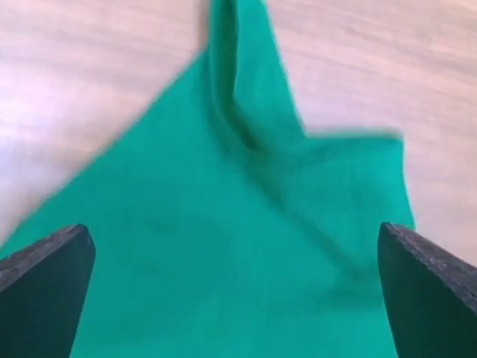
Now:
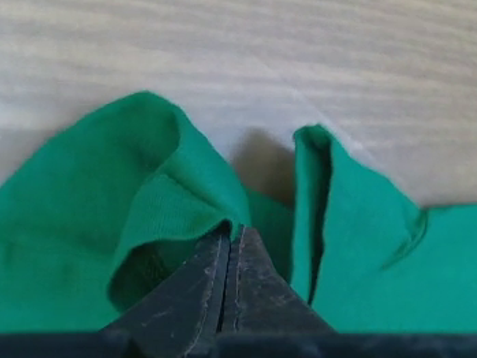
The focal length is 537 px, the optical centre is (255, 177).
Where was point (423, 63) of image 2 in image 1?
[432, 131]
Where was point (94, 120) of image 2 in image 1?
moved
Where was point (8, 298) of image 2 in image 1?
moved
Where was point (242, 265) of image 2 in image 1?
on the gripper
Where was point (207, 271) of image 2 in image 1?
on the gripper
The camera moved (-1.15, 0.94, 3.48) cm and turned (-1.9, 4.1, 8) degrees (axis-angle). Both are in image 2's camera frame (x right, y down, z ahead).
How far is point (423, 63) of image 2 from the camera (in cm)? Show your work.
Match in image 1: (432, 131)
Lens distortion: small
Corrected for the turn = (432, 131) rotated by (1.9, -4.1, -8) degrees = (382, 93)
Disparity in x = 382 - 423 = -41 px
Pixels from centre = 382 - 255 = 127 px
Depth = (focal length * move right - pixels from centre * move ahead) / disparity = (537 * (-1.15) - 127 * 3.48) / (-41) = (-617.55 - 441.96) / (-41) = -1059.51 / (-41) = 25.8 cm
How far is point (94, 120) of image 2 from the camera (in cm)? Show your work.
Match in image 1: it moved, so can't triangulate
Estimated depth ~ 19.6 cm
